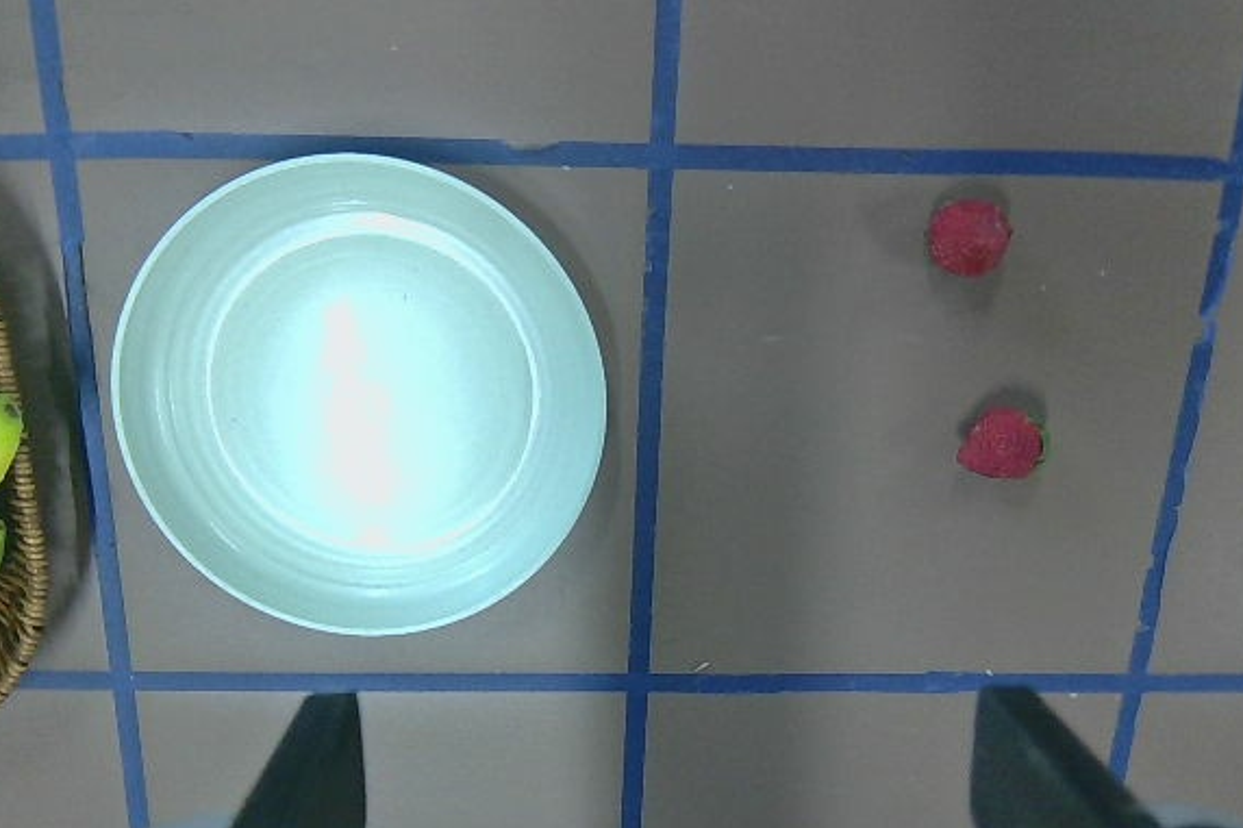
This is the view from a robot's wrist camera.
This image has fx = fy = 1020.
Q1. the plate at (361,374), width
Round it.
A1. 20 centimetres

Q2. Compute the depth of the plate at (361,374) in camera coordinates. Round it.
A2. 42 centimetres

